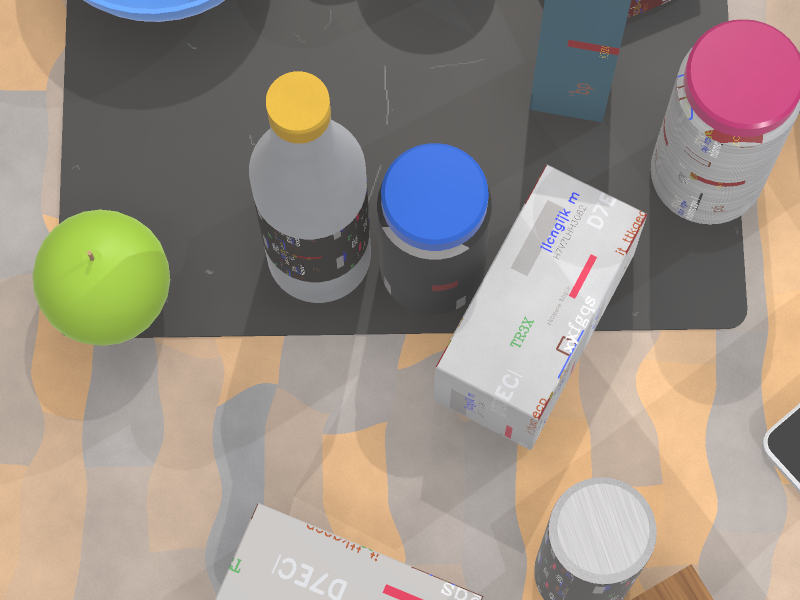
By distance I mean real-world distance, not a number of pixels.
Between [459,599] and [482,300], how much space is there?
0.525ft

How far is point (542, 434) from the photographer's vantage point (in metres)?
1.16

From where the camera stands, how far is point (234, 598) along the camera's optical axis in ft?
3.50

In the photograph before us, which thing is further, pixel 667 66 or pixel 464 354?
pixel 667 66

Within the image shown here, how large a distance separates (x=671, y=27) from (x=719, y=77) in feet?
0.58

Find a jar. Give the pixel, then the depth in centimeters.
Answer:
(726,121), 105.4 centimeters

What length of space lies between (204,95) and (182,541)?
26.5cm

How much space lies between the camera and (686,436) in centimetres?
116.2

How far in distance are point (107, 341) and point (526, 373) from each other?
9.19 inches

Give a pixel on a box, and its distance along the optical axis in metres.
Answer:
(537,306), 1.105 metres

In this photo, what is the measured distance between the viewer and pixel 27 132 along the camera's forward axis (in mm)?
1217

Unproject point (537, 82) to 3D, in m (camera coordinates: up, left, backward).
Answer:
(0.124, -0.078, -1.176)

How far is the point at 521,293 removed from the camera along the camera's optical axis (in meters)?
1.11

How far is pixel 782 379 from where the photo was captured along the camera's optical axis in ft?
3.84

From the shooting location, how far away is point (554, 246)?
1.11 metres

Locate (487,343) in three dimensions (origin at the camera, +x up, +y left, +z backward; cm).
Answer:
(-2.3, -4.7, -110.0)

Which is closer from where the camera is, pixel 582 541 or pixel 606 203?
pixel 582 541

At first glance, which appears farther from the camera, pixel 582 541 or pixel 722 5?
pixel 722 5

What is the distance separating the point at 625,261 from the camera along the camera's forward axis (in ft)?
3.74
